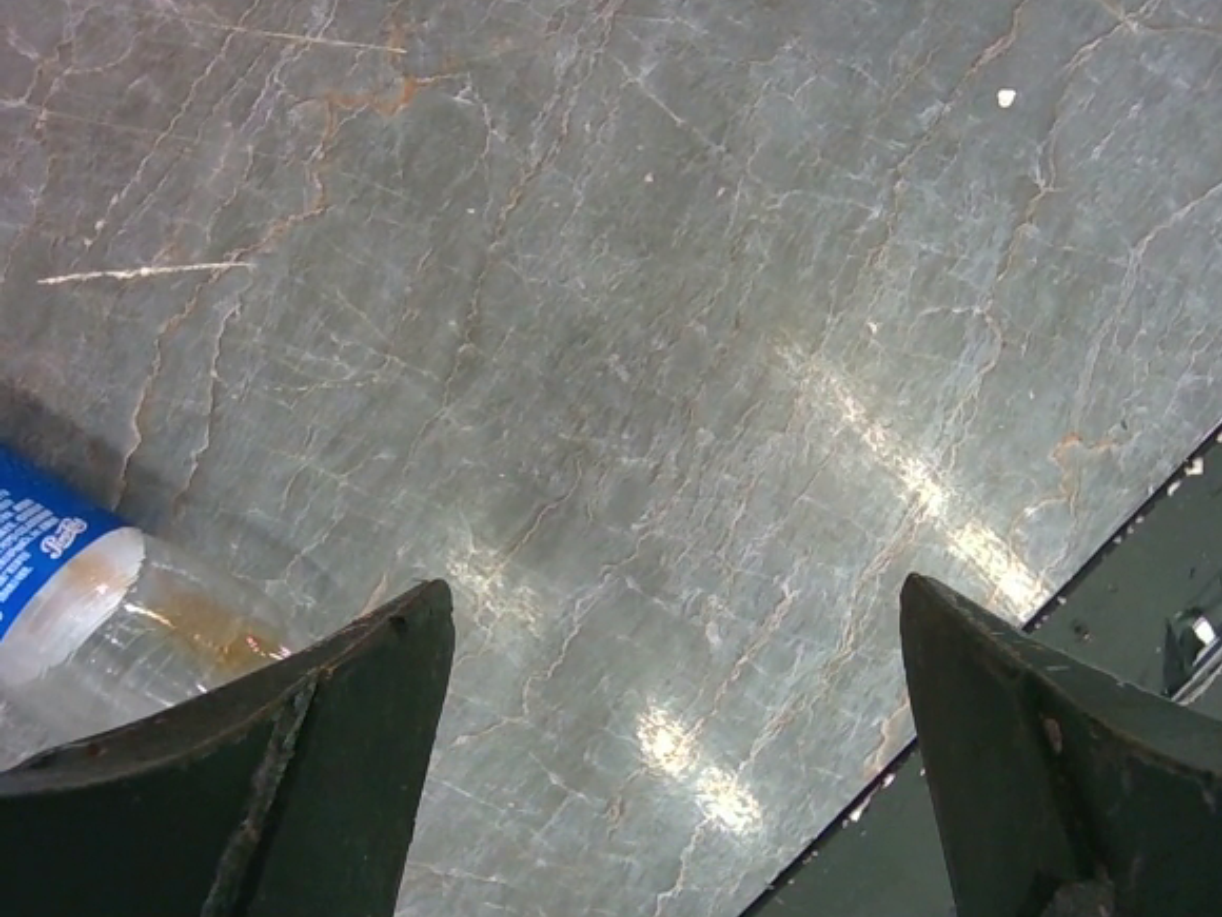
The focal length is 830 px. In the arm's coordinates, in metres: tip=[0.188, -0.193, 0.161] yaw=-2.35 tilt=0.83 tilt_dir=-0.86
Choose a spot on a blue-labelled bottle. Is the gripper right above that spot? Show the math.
Blue-labelled bottle: pixel (119, 627)
Spot straight below the gripper: (644, 534)
Offset right in the picture ≈ -0.180 m
Offset up in the picture ≈ -0.029 m
Picture right, in the arm's axes = (cos(yaw), sin(yaw)) = (cos(-2.35), sin(-2.35)) = (-0.703, -0.711)
Picture up, in the arm's axes = (-sin(yaw), cos(yaw)) = (0.711, -0.703)
Move = offset right × picture right + offset up × picture up = -0.180 × (-0.703, -0.711) + (-0.029) × (0.711, -0.703) = (0.106, 0.148) m
Target = tip + move = (0.188, -0.193) + (0.106, 0.148) = (0.294, -0.045) m
Length of the move = √(0.106² + 0.148²) = 0.182 m
Lined up (within 0.02 m)? 0.182 ≥ 0.02, so no
